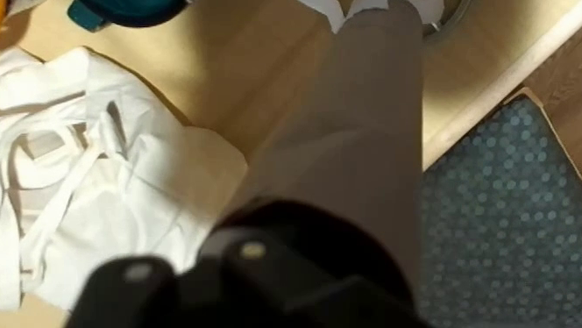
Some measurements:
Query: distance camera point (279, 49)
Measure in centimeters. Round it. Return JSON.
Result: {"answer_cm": 56}
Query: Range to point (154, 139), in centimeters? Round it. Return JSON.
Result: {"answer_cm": 53}
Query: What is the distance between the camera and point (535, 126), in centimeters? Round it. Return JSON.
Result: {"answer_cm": 88}
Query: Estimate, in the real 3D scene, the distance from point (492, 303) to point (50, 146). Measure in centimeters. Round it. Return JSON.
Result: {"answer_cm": 72}
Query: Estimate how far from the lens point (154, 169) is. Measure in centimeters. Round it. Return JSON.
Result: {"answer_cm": 53}
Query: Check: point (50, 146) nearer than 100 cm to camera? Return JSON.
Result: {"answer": true}
